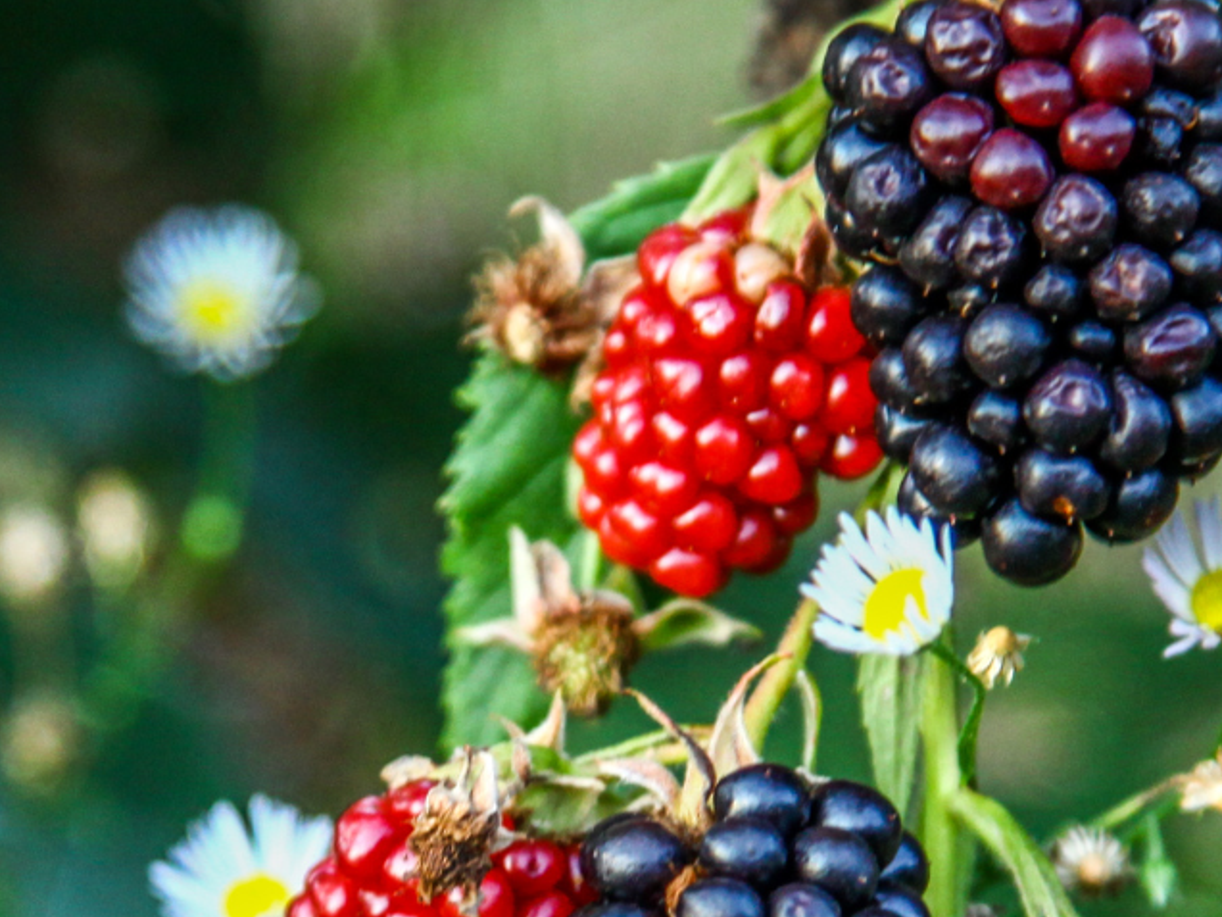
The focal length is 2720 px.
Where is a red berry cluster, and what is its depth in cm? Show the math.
Position in the image: (721, 408)
Edges: (675, 593), (748, 212)
Size in the image = √((748 - 675)² + (593 - 212)²) = 388 px
Actual size ≈ 1.8 cm
Distance from the camera = focal length × actual size / size in the image = 2720 × 1.8 / 388 = 12.6 cm
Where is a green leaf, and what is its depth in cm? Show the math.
Position in the image: (523, 479)
Edges: (442, 739), (621, 185)
Size in the image = √((621 - 442)² + (739 - 185)²) = 582 px
Actual size ≈ 2.9 cm
Distance from the camera = focal length × actual size / size in the image = 2720 × 2.9 / 582 = 13.6 cm
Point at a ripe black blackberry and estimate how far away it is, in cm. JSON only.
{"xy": [1048, 247], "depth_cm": 11.2}
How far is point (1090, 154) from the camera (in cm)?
11.1
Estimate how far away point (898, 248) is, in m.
0.114
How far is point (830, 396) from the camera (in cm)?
12.5
